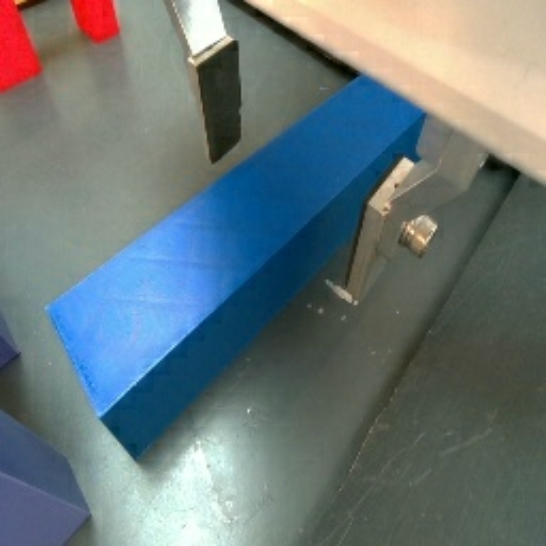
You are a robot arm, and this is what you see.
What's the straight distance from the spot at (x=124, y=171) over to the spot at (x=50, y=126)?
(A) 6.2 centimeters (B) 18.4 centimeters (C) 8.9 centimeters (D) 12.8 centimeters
A
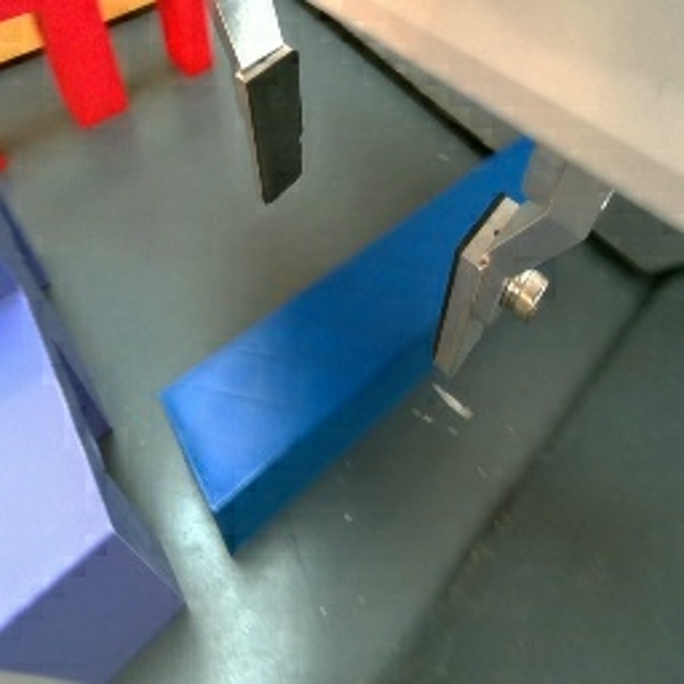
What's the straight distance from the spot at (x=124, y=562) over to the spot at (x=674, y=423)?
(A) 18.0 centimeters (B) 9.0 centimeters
A
